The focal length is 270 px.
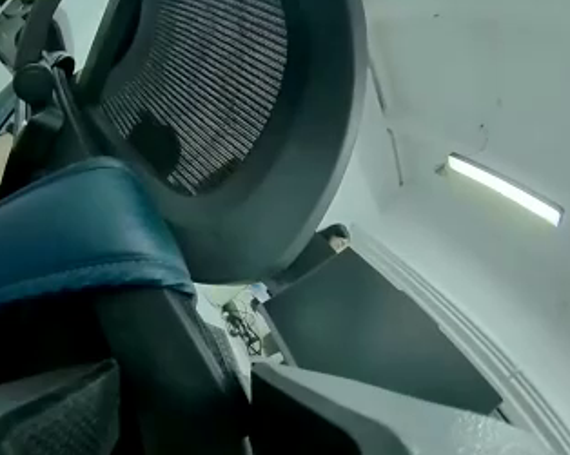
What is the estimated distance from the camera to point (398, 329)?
62.3cm

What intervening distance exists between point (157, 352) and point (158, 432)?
0.104 feet

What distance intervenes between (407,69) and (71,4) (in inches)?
121.34

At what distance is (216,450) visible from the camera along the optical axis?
8.1 cm

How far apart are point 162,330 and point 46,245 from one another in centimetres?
5.5

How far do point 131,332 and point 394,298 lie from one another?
0.686 meters

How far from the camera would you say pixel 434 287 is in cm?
324.5

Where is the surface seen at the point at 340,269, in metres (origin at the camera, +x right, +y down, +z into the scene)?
(0.152, 0.111, 0.774)

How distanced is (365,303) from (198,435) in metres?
0.662

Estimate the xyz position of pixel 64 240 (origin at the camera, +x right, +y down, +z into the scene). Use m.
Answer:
(-0.078, 0.005, 0.077)

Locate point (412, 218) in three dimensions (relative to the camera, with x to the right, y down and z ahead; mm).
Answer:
(1714, -118, 3794)

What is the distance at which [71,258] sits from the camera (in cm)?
7.6

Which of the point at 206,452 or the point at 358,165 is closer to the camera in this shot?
the point at 206,452

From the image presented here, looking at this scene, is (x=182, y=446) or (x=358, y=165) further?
(x=358, y=165)

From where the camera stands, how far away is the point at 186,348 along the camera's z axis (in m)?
0.085

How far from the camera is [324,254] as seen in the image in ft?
4.250

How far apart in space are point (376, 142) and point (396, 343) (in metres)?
3.234

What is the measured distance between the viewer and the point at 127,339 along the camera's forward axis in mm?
80

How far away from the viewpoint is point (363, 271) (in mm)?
749

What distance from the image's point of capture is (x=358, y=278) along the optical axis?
0.740 meters

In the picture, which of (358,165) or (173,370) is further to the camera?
(358,165)
